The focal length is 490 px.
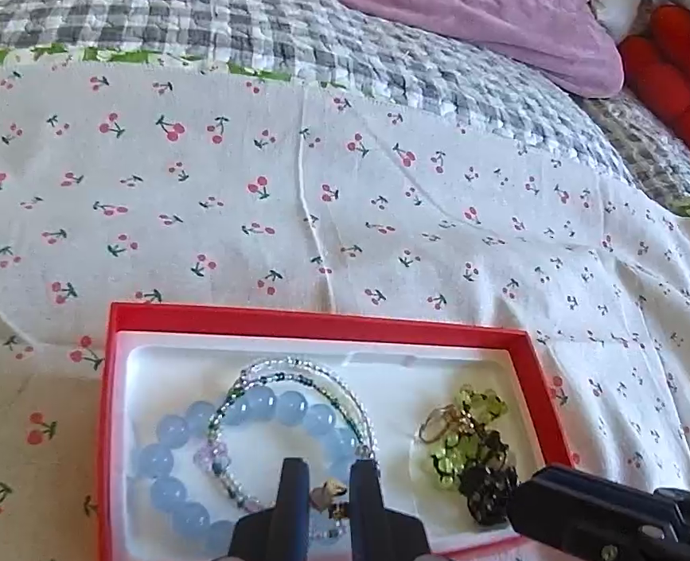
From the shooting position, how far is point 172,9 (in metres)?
0.32

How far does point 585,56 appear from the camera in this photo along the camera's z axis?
61.1cm

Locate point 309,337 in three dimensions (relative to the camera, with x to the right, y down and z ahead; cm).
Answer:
(-1.4, 2.2, 18.6)

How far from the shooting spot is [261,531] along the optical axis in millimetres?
87

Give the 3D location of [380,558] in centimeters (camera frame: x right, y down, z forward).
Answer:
(0.7, 4.9, 7.7)

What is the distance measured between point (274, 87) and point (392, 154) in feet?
0.31

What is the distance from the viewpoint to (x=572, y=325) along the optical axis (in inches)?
12.32

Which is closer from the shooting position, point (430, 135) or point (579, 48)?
point (430, 135)

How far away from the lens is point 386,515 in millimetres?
91

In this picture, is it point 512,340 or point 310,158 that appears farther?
point 310,158

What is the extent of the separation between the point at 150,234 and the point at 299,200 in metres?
0.10

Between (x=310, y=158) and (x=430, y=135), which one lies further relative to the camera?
(x=430, y=135)

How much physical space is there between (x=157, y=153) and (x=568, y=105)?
487 mm

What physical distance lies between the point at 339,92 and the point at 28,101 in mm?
202

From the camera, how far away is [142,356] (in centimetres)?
15.9

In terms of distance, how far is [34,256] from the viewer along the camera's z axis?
0.630 feet

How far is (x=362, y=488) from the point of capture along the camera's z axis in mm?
101

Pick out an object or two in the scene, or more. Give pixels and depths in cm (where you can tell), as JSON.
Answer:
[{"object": "small earring", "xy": [329, 492], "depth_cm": 15.0}, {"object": "red box", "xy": [125, 449], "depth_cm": 13.5}, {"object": "blue bead bracelet", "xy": [220, 465]}]
